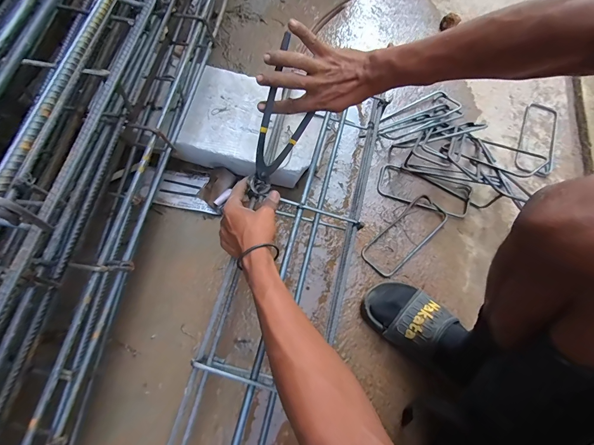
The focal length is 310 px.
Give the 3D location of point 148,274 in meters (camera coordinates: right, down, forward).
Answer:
(-0.284, 0.099, 0.584)

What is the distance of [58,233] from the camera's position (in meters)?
0.39

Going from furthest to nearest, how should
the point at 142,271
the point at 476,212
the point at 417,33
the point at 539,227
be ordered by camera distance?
the point at 417,33, the point at 476,212, the point at 142,271, the point at 539,227

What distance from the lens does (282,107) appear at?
1.397ft

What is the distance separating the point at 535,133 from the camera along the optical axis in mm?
702

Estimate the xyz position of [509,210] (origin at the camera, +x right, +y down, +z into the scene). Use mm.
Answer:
(440, -25, 635)

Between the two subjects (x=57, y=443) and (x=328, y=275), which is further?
(x=328, y=275)

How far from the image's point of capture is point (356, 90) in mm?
417

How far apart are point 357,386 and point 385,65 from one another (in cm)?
37.5

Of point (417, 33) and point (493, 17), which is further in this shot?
point (417, 33)

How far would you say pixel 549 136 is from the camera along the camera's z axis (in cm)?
70.0

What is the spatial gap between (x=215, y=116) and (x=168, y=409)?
1.745 ft

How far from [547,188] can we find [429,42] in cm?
21.8

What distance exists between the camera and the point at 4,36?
0.31 meters

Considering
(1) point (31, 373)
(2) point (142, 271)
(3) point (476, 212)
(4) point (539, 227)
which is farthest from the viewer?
(3) point (476, 212)

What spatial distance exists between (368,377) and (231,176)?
45.4 centimetres

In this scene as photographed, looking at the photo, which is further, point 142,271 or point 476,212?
point 476,212

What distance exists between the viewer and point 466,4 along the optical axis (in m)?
0.82

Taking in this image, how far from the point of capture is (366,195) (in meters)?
0.64

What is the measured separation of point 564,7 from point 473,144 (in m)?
0.45

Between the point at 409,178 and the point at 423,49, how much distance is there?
0.33 metres

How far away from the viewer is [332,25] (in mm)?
788

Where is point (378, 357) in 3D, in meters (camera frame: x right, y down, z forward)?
(0.144, 0.241, 0.546)
